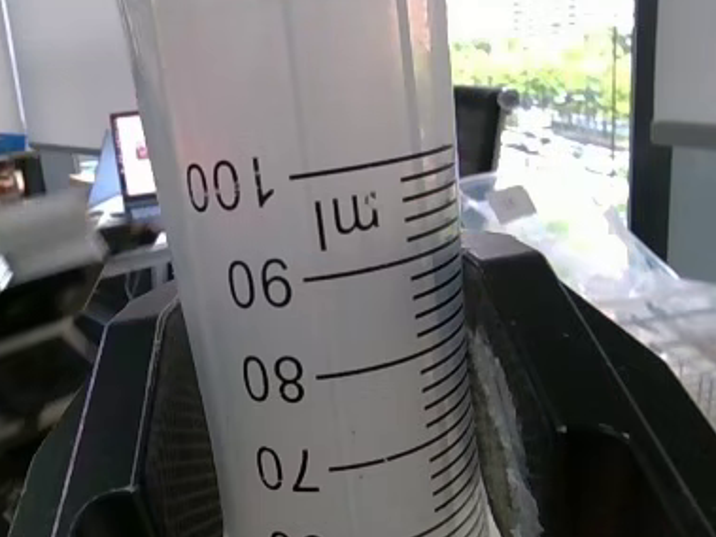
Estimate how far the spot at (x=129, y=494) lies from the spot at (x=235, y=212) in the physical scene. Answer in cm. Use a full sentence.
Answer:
The spot at (x=235, y=212) and the spot at (x=129, y=494) are 2.8cm apart.
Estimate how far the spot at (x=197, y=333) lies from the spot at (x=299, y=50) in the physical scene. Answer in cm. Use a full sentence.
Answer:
The spot at (x=299, y=50) and the spot at (x=197, y=333) are 3.1cm apart.
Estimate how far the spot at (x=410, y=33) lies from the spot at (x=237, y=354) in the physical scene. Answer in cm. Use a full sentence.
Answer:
The spot at (x=237, y=354) and the spot at (x=410, y=33) are 3.6cm apart.
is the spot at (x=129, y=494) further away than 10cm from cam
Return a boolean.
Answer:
False
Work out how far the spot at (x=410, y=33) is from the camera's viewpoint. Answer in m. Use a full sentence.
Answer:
The camera sees the spot at (x=410, y=33) at a depth of 0.072m.
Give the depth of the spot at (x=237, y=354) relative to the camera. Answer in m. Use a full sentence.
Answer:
The spot at (x=237, y=354) has a depth from the camera of 0.076m.
